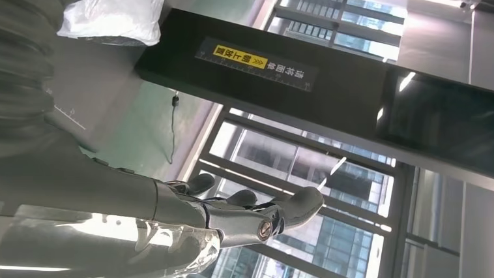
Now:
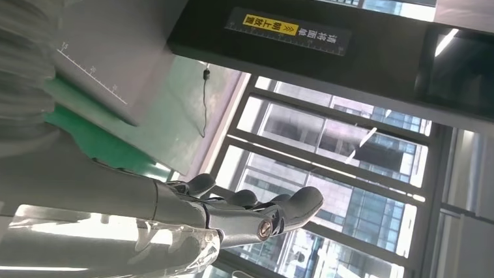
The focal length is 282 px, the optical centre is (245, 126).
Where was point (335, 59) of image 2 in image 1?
[302, 94]
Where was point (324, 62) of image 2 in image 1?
[292, 97]
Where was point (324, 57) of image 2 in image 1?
[292, 92]
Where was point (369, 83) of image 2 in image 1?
[334, 119]
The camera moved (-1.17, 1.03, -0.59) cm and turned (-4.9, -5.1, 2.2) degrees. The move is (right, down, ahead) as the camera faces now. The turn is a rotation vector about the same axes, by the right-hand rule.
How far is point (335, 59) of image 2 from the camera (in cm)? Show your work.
Same point in image 1: (302, 94)
Lens distortion: small
With the camera's turn undone = (302, 94) rotated by (4.9, 5.1, -2.2) degrees = (328, 66)
Disparity in x = 328 - 335 = -7 px, too small to triangulate
Depth by eye ≈ 37.4 cm
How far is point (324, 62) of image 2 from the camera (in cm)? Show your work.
Same point in image 1: (292, 97)
Lens distortion: small
With the camera's turn undone = (292, 97) rotated by (4.9, 5.1, -2.2) degrees = (317, 69)
Disparity in x = 317 - 324 = -7 px, too small to triangulate
Depth by eye ≈ 37.6 cm
